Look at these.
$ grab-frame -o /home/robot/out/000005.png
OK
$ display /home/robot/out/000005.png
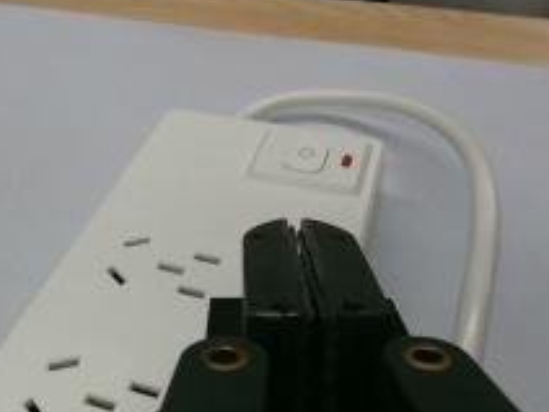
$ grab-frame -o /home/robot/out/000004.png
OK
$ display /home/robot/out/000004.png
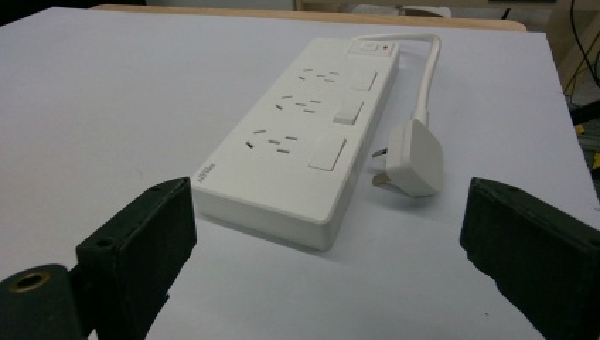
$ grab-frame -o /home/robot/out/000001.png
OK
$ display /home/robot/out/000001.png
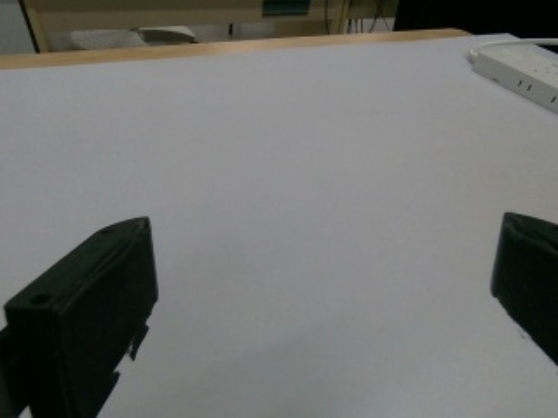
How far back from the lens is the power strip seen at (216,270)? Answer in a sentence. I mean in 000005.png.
It's roughly 16.0 cm from the lens.
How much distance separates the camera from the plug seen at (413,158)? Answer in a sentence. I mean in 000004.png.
I'd estimate 16.0 cm.
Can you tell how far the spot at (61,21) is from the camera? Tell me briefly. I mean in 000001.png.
Estimated at 123.7 cm.
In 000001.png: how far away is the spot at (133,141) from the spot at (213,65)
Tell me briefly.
roughly 17.0 cm
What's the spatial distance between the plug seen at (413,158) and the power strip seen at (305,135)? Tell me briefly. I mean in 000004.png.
Looks like 6.8 cm.
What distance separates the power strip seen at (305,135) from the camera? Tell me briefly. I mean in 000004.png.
Around 19.4 cm.
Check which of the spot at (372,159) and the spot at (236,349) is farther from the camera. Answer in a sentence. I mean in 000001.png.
The spot at (372,159), it's more distant.
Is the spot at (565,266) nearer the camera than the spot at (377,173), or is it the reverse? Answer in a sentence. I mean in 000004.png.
It's the spot at (565,266).
